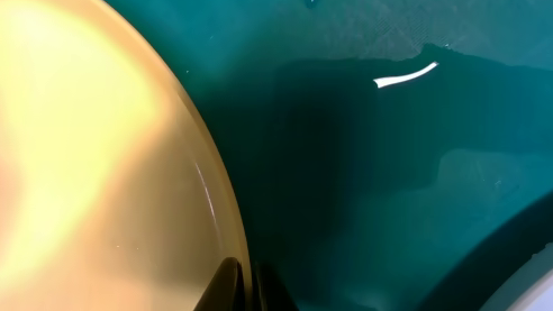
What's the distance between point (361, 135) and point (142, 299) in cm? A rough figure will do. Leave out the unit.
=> 8
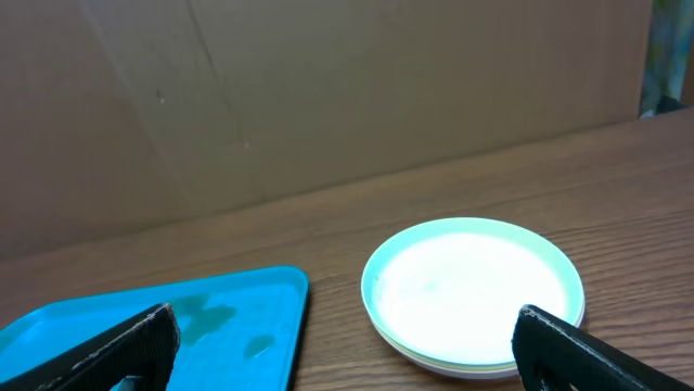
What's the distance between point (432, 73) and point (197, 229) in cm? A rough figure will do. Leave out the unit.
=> 47
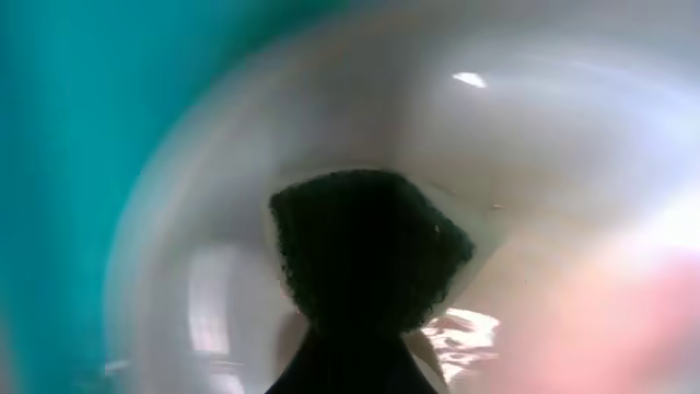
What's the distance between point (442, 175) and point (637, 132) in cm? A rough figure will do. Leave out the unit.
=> 5
